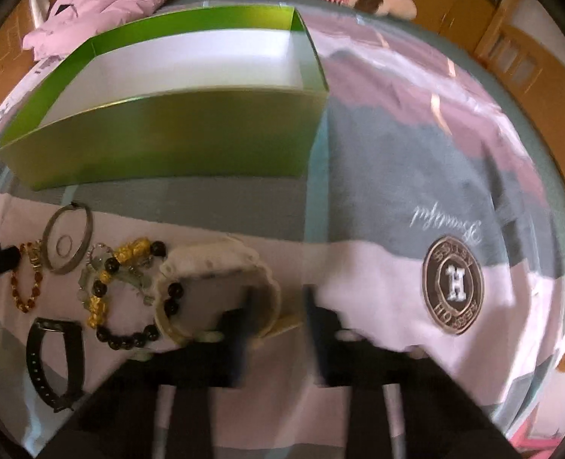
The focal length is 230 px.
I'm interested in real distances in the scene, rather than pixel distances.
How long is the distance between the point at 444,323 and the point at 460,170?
0.16 meters

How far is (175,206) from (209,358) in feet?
0.36

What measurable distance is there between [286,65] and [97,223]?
25.7 centimetres

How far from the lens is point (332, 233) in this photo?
0.15m

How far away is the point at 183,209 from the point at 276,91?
0.314 feet

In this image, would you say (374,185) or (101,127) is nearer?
(101,127)

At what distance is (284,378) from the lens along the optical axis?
0.11 metres

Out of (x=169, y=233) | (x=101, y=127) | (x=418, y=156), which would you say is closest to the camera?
(x=101, y=127)

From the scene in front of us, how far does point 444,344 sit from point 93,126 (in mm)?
280

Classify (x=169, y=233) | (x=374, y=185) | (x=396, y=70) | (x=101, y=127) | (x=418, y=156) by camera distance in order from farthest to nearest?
(x=396, y=70), (x=418, y=156), (x=374, y=185), (x=169, y=233), (x=101, y=127)

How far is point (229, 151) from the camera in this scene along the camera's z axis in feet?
0.44

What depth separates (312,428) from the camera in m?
0.10

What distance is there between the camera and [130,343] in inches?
4.11

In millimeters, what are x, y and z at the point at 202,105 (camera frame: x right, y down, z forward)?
(-39, -62, 99)

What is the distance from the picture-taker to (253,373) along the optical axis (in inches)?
4.45

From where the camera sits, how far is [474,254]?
162mm

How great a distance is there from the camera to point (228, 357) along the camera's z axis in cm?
6.8

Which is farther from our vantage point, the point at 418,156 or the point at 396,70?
the point at 396,70

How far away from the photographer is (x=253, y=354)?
117 millimetres

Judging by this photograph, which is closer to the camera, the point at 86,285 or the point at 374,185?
the point at 86,285

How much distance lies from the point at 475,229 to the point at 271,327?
8.25 inches

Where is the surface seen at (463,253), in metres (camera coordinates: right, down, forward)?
(0.162, 0.020, 0.161)

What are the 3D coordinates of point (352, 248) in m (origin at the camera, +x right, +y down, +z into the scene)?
(0.044, 0.012, 0.142)
